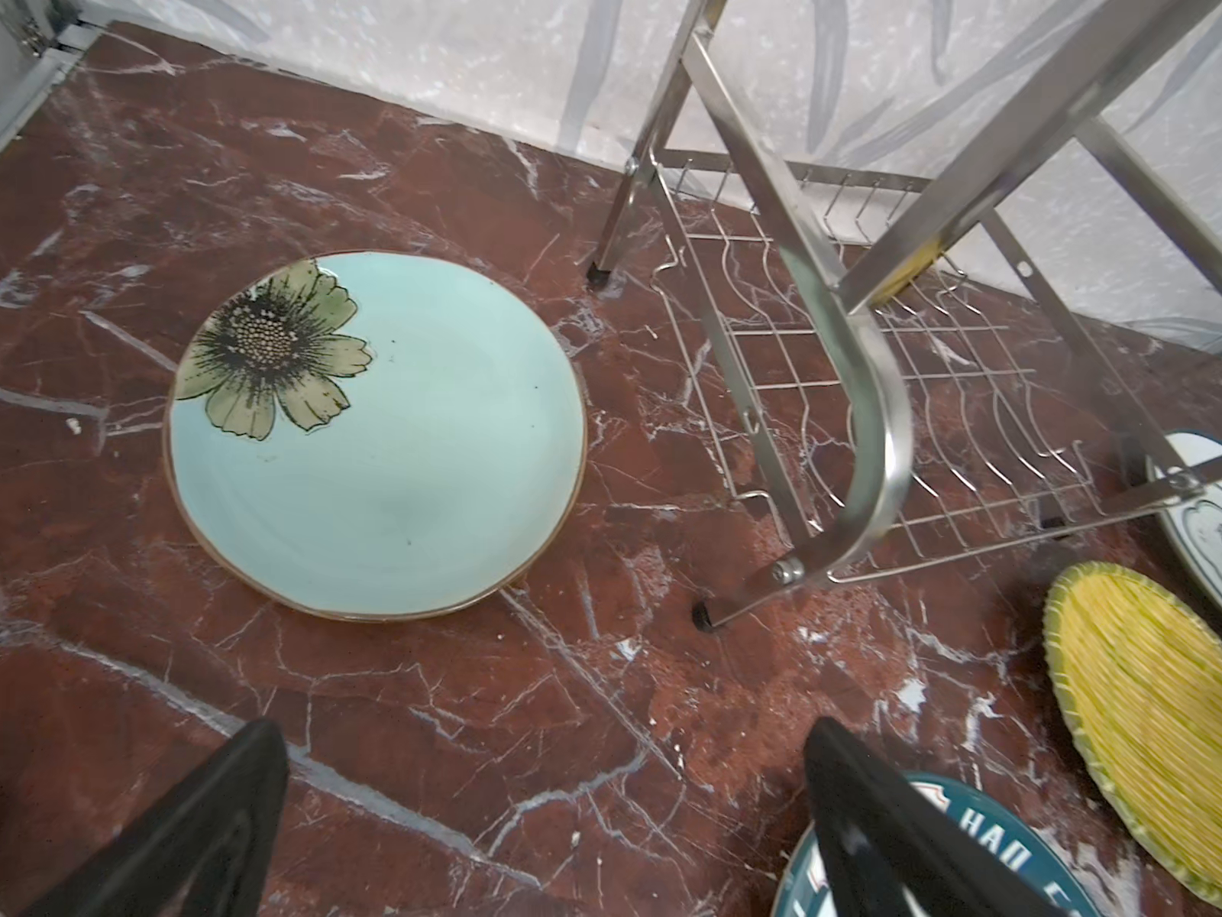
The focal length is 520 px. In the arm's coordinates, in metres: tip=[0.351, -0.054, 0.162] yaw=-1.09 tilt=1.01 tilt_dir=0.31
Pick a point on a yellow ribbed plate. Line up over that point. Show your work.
Yellow ribbed plate: at (1110, 657)
Spot straight below the gripper: (448, 767)
Gap right in the picture ≈ 0.422 m
Gap up in the picture ≈ 0.057 m
Picture right, in the arm's axes = (cos(yaw), sin(yaw)) = (cos(-1.09), sin(-1.09)) = (0.462, -0.887)
Picture up, in the arm's axes = (-sin(yaw), cos(yaw)) = (0.887, 0.462)
Move = gap right · picture right + gap up · picture up = 0.422 · (0.462, -0.887) + 0.057 · (0.887, 0.462) = (0.246, -0.348) m
Target = tip + move = (0.351, -0.054) + (0.246, -0.348) = (0.597, -0.402) m
Length of the move = √(0.246² + (-0.348)²) = 0.426 m
Lined up before moving (within 0.02 m)? 0.426 ≥ 0.02, so no
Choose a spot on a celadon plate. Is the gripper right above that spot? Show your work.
Celadon plate: at (377, 412)
Spot straight below the gripper: (448, 767)
Gap right in the picture ≈ -0.053 m
Gap up in the picture ≈ 0.153 m
Picture right, in the arm's axes = (cos(yaw), sin(yaw)) = (cos(-1.09), sin(-1.09)) = (0.462, -0.887)
Picture up, in the arm's axes = (-sin(yaw), cos(yaw)) = (0.887, 0.462)
Move = gap right · picture right + gap up · picture up = -0.053 · (0.462, -0.887) + 0.153 · (0.887, 0.462) = (0.111, 0.118) m
Target = tip + move = (0.351, -0.054) + (0.111, 0.118) = (0.462, 0.064) m
Length of the move = √(0.111² + 0.118²) = 0.162 m
Lined up (within 0.02 m)? 0.162 ≥ 0.02, so no
